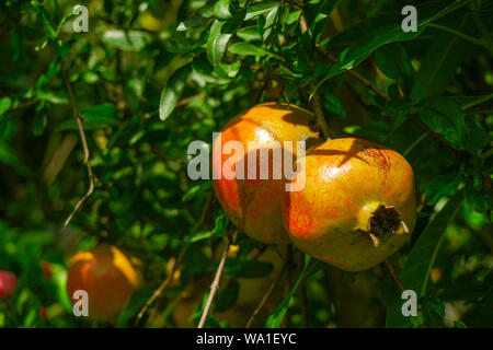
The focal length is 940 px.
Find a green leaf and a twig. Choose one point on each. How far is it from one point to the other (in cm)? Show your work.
Green leaf: at (424, 257), depth ≈ 67.2 cm
Twig: at (83, 146), depth ≈ 69.4 cm
Difference in the image plane ≈ 25.9 cm
Depth difference = 69.4 − 67.2 = 2.2 cm
Total distance = √(difference in the image plane² + depth difference²) = √(25.9² + 2.2²) = 26.0 cm
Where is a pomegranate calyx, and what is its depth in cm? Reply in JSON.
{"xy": [385, 224], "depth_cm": 53.5}
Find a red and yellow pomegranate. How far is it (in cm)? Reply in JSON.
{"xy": [258, 190], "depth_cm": 57.4}
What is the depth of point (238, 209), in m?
0.585
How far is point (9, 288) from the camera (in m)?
0.851
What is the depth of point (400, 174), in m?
0.546
